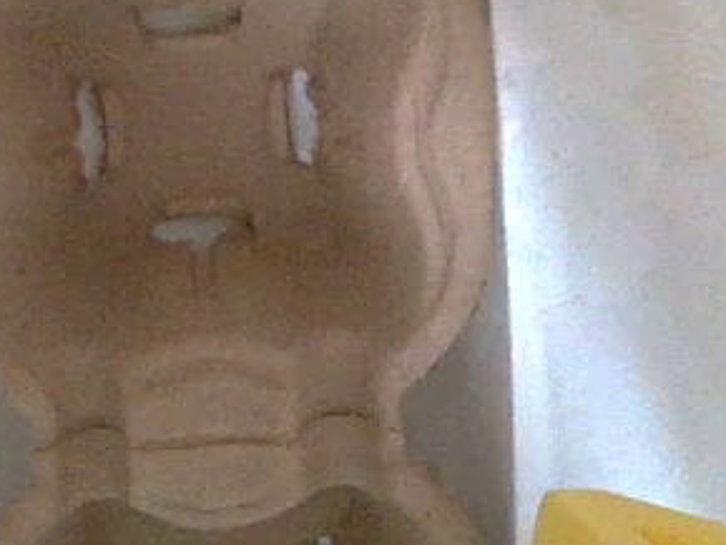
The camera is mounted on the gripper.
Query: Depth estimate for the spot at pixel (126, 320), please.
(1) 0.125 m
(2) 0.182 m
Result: 2
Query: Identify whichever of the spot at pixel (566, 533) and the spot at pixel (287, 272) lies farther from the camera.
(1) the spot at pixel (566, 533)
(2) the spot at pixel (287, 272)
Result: 2
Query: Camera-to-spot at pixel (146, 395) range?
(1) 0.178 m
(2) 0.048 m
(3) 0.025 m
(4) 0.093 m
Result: 1
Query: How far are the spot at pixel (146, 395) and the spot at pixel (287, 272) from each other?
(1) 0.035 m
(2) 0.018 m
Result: 1
